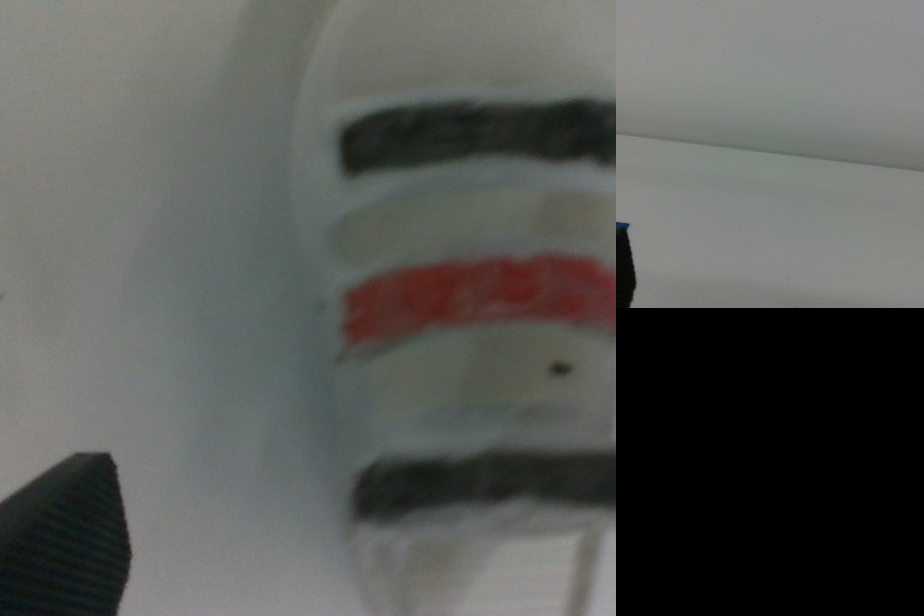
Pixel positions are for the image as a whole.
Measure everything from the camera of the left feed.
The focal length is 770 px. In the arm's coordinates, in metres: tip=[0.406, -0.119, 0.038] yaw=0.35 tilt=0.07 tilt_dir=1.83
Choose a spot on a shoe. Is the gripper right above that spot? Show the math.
Shoe: at (491, 317)
Spot straight below the gripper: (422, 498)
Offset right in the picture ≈ 0.009 m
Offset up in the picture ≈ 0.032 m
Picture right, in the arm's axes = (cos(yaw), sin(yaw)) = (cos(0.35), sin(0.35)) = (0.939, 0.343)
Picture up, in the arm's axes = (-sin(yaw), cos(yaw)) = (-0.343, 0.939)
Move = offset right × picture right + offset up × picture up = 0.009 × (0.939, 0.343) + 0.032 × (-0.343, 0.939) = (-0.003, 0.033) m
Goal = tip + move = (0.406, -0.119) + (-0.003, 0.033) = (0.403, -0.086) m
Length of the move = √((-0.003)² + 0.033²) = 0.033 m
Lined up (within 0.02 m)? 0.033 ≥ 0.02, so no
